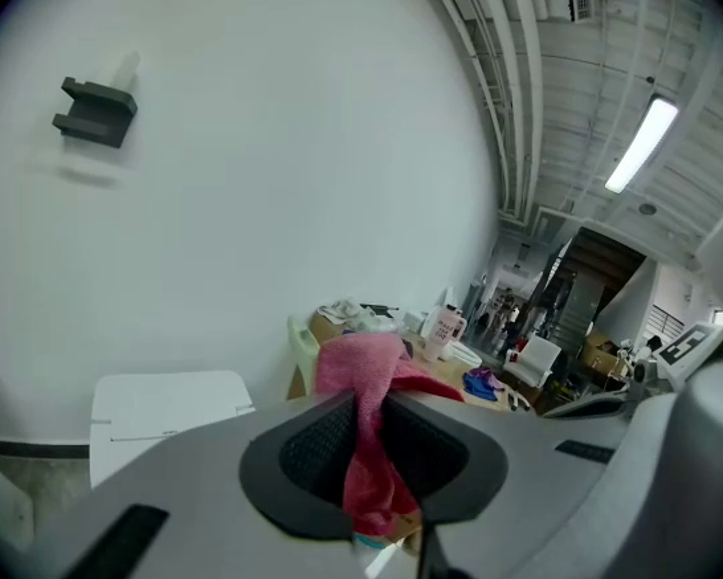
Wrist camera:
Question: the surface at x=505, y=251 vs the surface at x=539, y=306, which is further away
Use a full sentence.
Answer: Between the surface at x=539, y=306 and the surface at x=505, y=251, the one that lies farther from the camera is the surface at x=505, y=251.

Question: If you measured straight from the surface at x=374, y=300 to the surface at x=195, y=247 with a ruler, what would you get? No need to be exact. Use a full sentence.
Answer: Measured point to point, the surface at x=374, y=300 and the surface at x=195, y=247 are 85 centimeters apart.

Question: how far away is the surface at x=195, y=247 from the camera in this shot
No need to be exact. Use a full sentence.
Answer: In camera coordinates, the surface at x=195, y=247 has a depth of 43 centimeters.

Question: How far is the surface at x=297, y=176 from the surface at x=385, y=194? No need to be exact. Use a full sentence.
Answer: Measured in 3D, the distance from the surface at x=297, y=176 to the surface at x=385, y=194 is 43 centimeters.

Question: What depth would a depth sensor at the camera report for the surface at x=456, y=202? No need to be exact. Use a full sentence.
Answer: From the lens, the surface at x=456, y=202 is about 143 centimeters away.

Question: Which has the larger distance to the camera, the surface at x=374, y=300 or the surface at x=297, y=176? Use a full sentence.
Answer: Between the surface at x=297, y=176 and the surface at x=374, y=300, the one that lies farther from the camera is the surface at x=374, y=300.

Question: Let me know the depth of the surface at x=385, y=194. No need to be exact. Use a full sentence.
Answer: The distance between the lens and the surface at x=385, y=194 is 85 centimeters.

